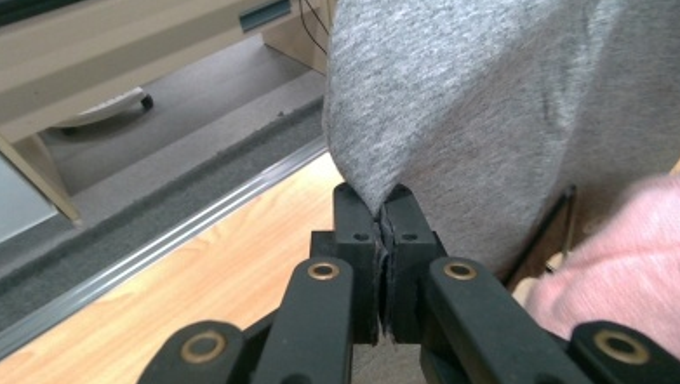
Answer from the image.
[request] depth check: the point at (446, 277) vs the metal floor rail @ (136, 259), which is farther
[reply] the metal floor rail @ (136, 259)
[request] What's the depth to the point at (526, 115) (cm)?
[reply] roughly 12.0 cm
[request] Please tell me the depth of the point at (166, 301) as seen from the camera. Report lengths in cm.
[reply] roughly 33.5 cm
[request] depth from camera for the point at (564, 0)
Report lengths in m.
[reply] roughly 0.097 m
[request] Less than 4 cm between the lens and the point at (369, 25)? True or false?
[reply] false
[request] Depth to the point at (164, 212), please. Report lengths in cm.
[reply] roughly 120.7 cm
